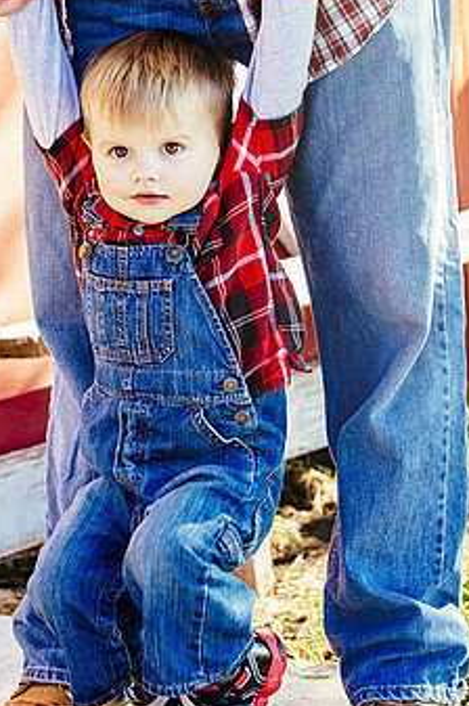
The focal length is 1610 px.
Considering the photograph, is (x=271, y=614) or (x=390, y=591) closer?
(x=390, y=591)

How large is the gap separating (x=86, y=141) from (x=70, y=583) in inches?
24.7

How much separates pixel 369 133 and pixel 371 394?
39 centimetres

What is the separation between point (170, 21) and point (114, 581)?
0.80 metres

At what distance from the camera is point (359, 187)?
7.65ft

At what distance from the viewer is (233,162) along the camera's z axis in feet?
7.28

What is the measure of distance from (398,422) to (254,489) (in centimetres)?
27

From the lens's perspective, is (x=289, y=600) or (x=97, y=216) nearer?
(x=97, y=216)

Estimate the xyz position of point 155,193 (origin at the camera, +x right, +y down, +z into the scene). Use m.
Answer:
(-0.11, -0.21, 2.17)

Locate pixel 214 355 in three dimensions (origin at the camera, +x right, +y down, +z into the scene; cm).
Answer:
(-3, 0, 219)

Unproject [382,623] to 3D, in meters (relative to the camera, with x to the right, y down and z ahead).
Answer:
(0.22, 0.40, 2.40)

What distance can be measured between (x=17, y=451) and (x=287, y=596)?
0.76 metres

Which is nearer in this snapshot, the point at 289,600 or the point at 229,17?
the point at 229,17

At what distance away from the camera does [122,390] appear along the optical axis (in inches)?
88.9

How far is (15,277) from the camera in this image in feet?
12.7

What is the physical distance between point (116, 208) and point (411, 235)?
0.44 m

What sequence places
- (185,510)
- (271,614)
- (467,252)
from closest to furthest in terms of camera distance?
(185,510)
(271,614)
(467,252)

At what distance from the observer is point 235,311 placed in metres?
2.22

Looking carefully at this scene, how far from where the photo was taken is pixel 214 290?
2.21m

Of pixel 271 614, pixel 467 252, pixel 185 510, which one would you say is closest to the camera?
pixel 185 510

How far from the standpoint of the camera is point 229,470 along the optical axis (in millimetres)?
2216

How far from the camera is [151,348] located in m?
2.21

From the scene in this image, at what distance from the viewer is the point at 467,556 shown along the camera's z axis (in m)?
3.72
